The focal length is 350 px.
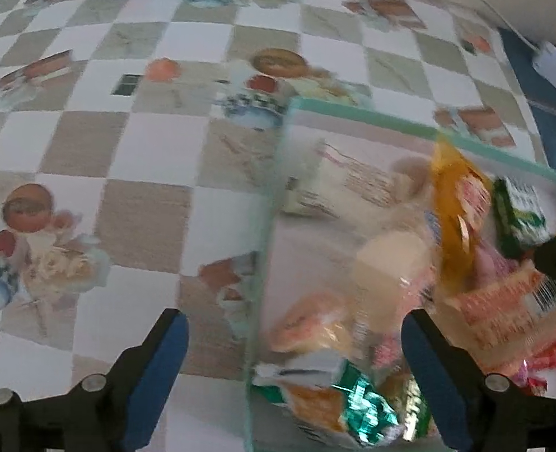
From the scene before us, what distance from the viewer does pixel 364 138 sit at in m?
0.259

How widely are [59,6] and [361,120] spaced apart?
38.9 cm

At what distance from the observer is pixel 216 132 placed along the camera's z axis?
0.818 feet

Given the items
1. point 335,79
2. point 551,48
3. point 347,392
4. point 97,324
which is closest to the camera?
point 347,392

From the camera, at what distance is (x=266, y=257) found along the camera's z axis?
0.672 ft

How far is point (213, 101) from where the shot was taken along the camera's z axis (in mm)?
259

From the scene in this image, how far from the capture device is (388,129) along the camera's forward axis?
25.0 cm

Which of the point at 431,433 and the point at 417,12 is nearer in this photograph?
the point at 431,433

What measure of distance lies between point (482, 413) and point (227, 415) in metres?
0.157

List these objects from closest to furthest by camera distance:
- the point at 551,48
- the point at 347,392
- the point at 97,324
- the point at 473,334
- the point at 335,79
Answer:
the point at 347,392 → the point at 473,334 → the point at 97,324 → the point at 335,79 → the point at 551,48

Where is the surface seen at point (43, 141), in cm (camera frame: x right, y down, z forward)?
(-19.4, -6.9, 23.0)

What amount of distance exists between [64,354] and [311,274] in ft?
0.561

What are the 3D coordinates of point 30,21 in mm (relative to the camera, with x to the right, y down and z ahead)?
(-308, -250, 284)

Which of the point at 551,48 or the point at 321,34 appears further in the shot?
the point at 551,48

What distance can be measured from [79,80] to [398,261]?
29.8 cm

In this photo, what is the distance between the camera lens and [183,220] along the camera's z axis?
22.1cm

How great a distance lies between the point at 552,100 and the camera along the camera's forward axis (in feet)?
1.139

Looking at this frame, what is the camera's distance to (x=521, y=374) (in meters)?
0.176

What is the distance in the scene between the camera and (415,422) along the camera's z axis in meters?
0.167

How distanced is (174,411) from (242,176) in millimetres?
161

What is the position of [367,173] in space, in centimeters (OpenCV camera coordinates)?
(6.1, -3.6, 22.8)

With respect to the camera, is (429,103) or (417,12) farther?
(417,12)

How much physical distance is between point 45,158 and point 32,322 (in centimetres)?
12.7
